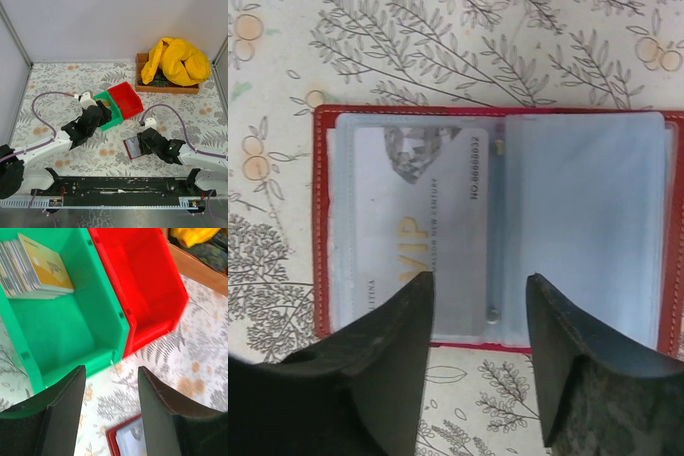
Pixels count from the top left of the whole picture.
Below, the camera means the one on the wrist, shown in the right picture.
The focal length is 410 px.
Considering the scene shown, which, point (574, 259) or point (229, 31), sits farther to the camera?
point (229, 31)

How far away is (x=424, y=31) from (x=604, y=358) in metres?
0.15

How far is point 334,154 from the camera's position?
17.4 cm

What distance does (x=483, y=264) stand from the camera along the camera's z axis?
0.17 metres

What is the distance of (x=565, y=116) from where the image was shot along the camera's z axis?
156mm

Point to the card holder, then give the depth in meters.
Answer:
(502, 119), 0.160 meters

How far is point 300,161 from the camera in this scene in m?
0.19

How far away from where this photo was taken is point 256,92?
0.19 meters

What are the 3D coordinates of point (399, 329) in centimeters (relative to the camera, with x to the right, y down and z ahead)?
(-1.3, 2.3, 9.3)

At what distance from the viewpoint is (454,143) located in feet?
0.54

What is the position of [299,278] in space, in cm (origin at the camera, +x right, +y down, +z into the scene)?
(-7.2, 2.4, 19.4)

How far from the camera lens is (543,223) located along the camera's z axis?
0.534ft

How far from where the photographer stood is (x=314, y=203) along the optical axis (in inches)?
7.20

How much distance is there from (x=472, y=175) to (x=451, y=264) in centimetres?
3.8

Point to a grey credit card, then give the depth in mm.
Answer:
[421,218], 169 mm

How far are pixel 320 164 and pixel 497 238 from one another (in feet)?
0.27

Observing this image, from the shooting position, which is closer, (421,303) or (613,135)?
(421,303)

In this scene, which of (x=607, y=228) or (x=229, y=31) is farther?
(x=229, y=31)

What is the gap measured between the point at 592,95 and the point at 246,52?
15.1 centimetres
